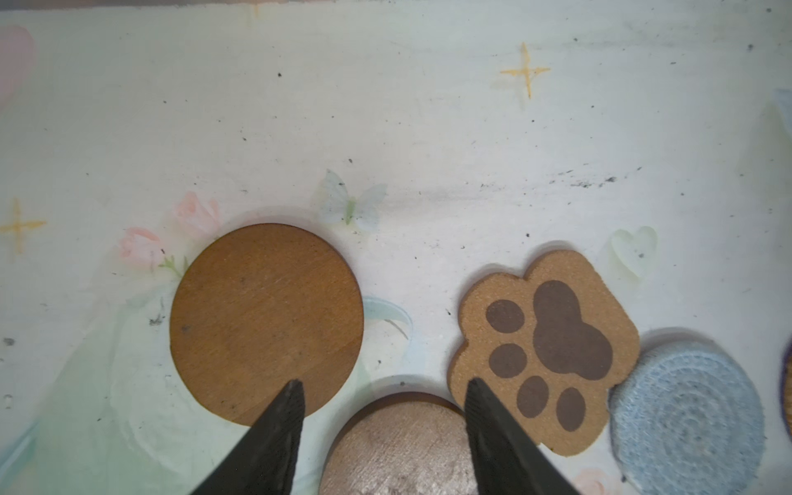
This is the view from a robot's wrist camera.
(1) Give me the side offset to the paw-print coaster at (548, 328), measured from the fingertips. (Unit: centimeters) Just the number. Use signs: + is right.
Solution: 10.6
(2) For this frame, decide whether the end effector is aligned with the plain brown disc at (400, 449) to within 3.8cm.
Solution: nope
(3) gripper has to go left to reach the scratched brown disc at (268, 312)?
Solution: yep
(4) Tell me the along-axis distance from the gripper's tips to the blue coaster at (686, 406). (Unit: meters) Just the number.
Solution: 0.053
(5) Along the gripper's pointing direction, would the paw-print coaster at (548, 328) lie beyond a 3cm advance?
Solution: yep
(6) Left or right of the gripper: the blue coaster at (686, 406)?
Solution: right
